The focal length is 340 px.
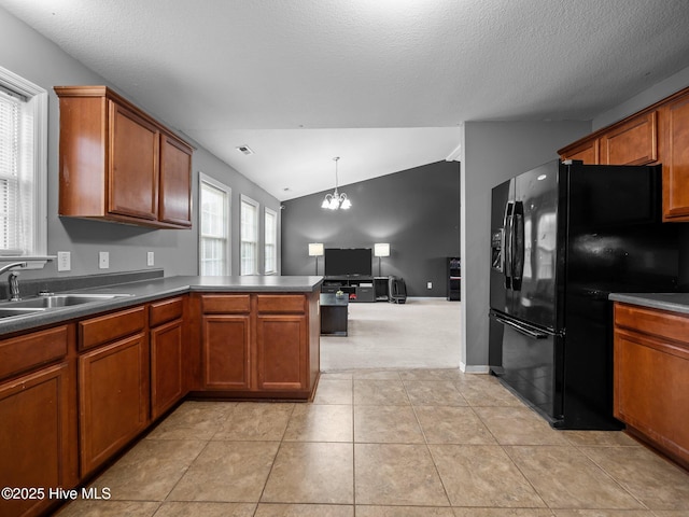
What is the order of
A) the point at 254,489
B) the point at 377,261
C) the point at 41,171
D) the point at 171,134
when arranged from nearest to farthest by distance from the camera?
the point at 254,489 < the point at 41,171 < the point at 171,134 < the point at 377,261

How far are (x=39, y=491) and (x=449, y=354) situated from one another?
336cm

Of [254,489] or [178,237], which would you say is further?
[178,237]

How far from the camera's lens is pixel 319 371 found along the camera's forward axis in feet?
10.1

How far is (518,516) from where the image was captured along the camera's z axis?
1.41 metres

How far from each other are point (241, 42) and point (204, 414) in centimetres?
234

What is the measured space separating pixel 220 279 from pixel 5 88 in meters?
1.74

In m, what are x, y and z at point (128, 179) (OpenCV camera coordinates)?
(-1.35, -0.50, 2.14)

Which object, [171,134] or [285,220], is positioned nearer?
[171,134]

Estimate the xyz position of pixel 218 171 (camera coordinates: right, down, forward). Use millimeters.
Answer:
(-1658, -1136, 4488)

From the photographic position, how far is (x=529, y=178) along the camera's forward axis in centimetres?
240

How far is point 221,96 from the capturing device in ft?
8.67

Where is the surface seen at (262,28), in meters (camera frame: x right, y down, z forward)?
(-0.45, -1.24, 1.85)

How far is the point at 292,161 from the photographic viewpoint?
17.8ft

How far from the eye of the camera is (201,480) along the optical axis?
1625 millimetres

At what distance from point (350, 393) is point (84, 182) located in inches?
88.9

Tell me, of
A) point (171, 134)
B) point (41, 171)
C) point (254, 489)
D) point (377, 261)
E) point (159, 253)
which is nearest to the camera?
point (254, 489)

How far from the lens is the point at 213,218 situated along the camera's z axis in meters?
4.52

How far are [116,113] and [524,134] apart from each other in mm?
3200

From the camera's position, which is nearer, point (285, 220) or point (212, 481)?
point (212, 481)

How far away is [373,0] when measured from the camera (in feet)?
5.44

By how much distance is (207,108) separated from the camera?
2859mm

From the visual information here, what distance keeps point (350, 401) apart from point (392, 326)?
276 centimetres
